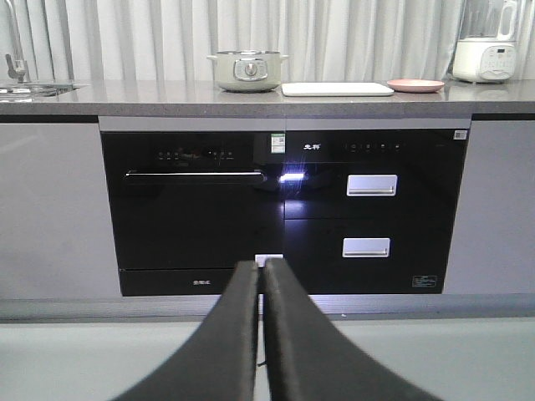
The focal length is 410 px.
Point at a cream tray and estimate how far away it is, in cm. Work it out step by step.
Location: (336, 88)
Endpoints: (282, 90), (393, 90)
Size in the image = 393 - 282 = 111 px
True size ≈ 38.8 cm
Depth = focal length · true size / size in the image = 410 · 38.8 / 111 = 143.3 cm
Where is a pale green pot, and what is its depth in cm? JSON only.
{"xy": [248, 70], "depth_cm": 140.9}
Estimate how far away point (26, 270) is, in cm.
146.6
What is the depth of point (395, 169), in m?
1.308
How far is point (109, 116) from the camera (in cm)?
128.5
